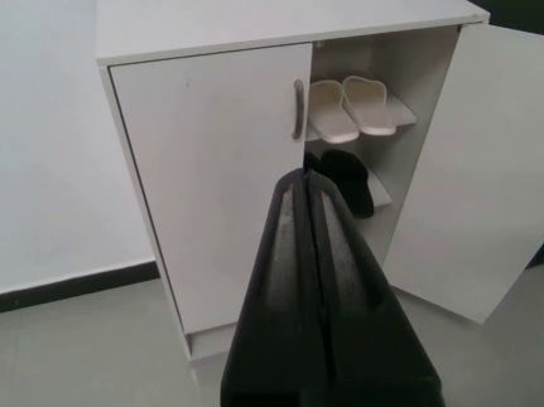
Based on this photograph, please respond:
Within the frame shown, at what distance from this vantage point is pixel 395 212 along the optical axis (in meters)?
1.016

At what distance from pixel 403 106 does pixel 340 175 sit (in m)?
0.239

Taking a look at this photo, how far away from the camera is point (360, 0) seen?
0.654 m

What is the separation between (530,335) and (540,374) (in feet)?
0.386

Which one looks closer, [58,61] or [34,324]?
[58,61]

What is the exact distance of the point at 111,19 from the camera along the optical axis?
58.2 cm

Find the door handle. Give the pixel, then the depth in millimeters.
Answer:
(299, 101), 629 millimeters

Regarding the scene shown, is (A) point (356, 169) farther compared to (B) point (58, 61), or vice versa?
(A) point (356, 169)

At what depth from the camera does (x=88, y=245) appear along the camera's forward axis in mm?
1153

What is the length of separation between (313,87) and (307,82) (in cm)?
22.2

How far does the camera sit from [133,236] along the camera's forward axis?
1.180 m

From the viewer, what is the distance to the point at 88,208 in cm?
106.4

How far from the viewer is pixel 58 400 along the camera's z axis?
107.8 cm

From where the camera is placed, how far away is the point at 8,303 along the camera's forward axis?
120.5cm

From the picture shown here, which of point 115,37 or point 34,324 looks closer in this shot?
point 115,37

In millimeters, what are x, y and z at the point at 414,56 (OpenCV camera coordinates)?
(286, -297, 820)

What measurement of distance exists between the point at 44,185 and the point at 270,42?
0.713 metres

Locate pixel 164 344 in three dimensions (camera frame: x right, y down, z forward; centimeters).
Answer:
(-31.3, 41.1, 118.6)
